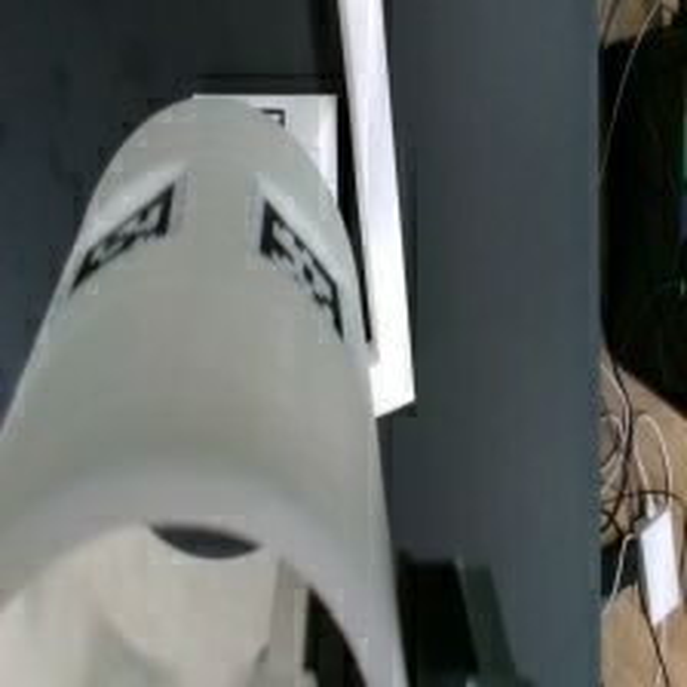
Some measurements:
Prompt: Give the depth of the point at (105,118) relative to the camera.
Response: 29.2 centimetres

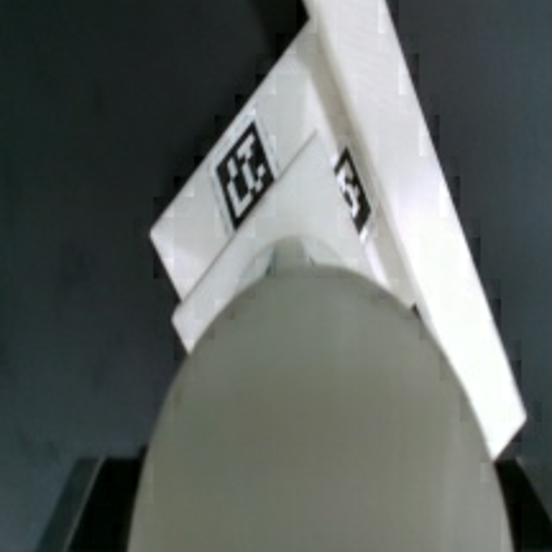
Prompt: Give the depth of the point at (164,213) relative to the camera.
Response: 17.6 centimetres

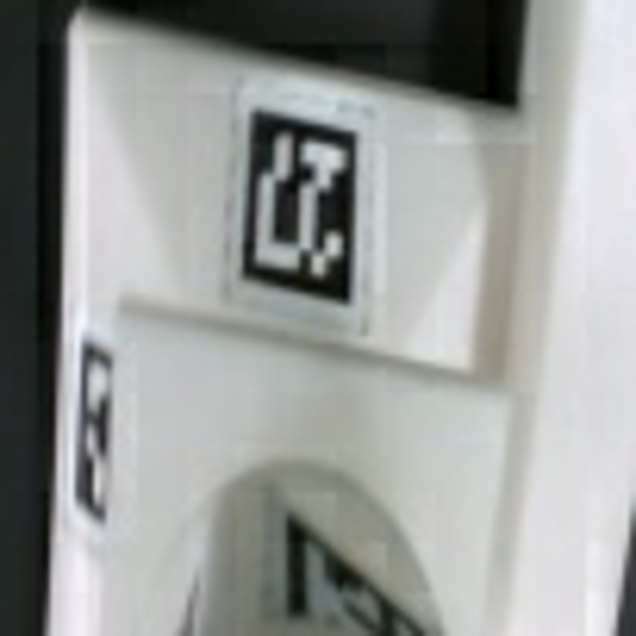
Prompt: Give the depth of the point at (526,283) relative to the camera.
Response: 18.2 centimetres

